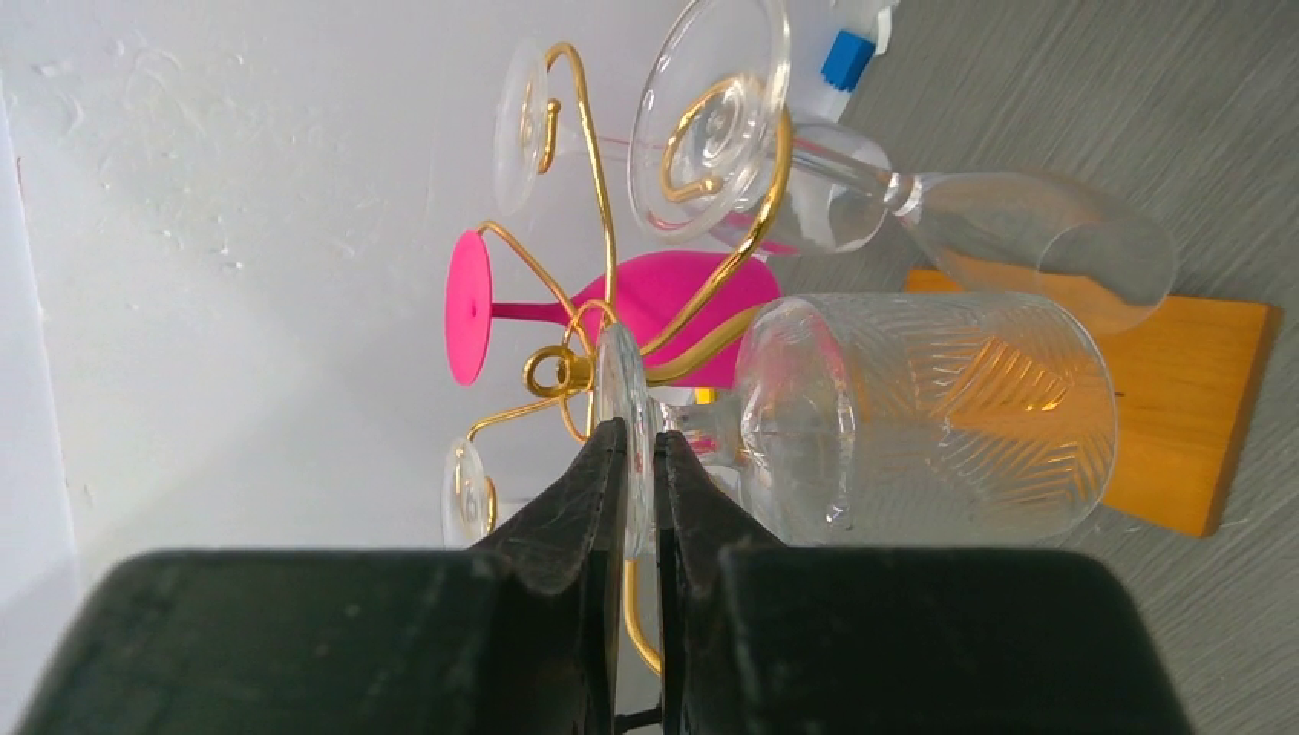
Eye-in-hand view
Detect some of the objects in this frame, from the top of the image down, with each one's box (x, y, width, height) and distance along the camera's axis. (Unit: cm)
blue plastic block: [821, 31, 55, 61], 56.2 cm
pink wine glass: [444, 230, 337, 159], 34.8 cm
orange wooden board: [907, 270, 375, 267], 33.8 cm

